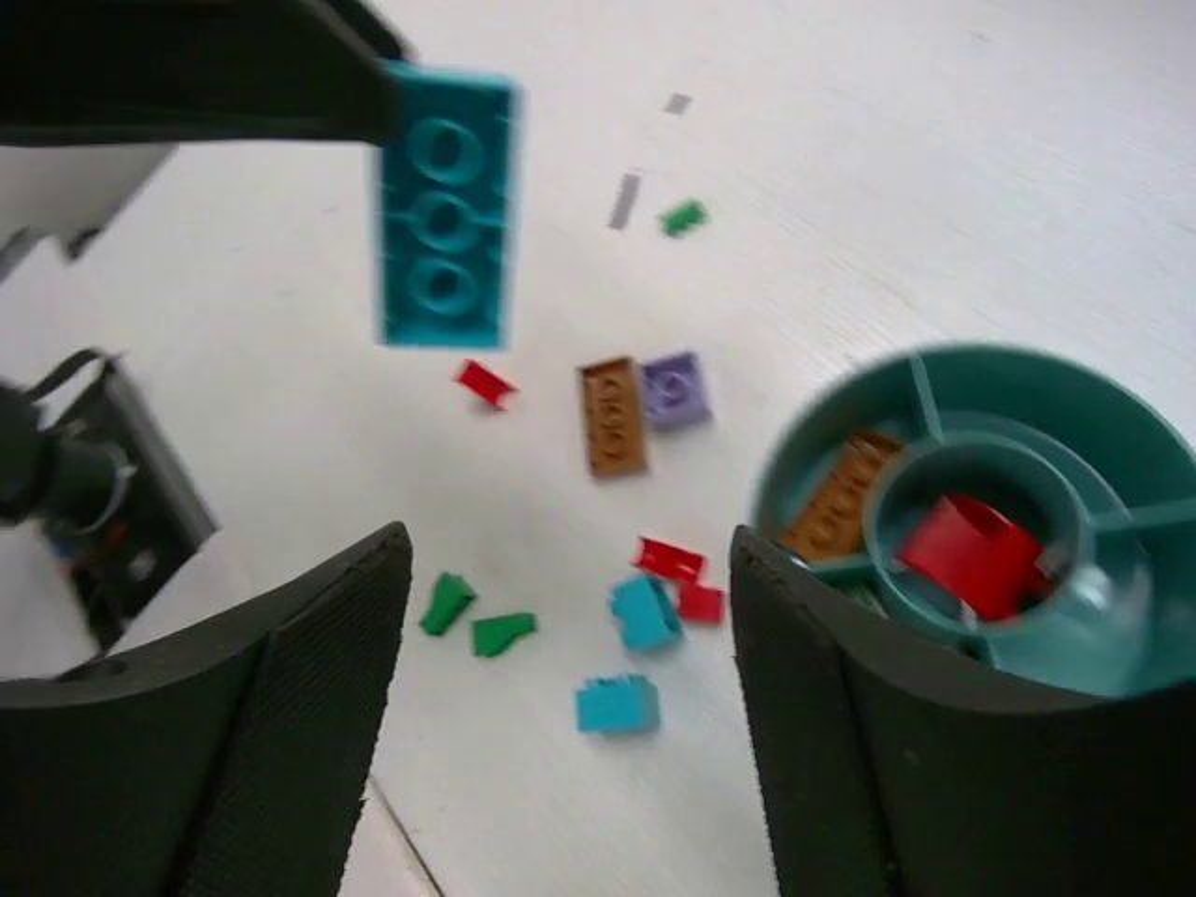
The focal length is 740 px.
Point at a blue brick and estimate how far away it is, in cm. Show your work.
Location: (445, 172)
Edge pixels: (436, 345), (453, 71)
Size in pixels = √((453 - 436)² + (345 - 71)²) = 275 px
Physical size ≈ 6.2 cm
Depth = focal length × physical size / size in pixels = 740 × 6.2 / 275 = 16.7 cm
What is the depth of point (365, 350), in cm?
49.5
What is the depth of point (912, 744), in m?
0.06
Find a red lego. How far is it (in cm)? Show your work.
Location: (662, 559)
Edge pixels: (642, 553), (699, 572)
Size in pixels = √((699 - 642)² + (572 - 553)²) = 60 px
Physical size ≈ 3.0 cm
Depth = focal length × physical size / size in pixels = 740 × 3.0 / 60 = 37.0 cm
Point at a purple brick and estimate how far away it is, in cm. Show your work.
Location: (675, 391)
Edge pixels: (665, 357), (681, 424)
Size in pixels = √((681 - 665)² + (424 - 357)²) = 69 px
Physical size ≈ 3.7 cm
Depth = focal length × physical size / size in pixels = 740 × 3.7 / 69 = 39.7 cm
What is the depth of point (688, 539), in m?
0.38
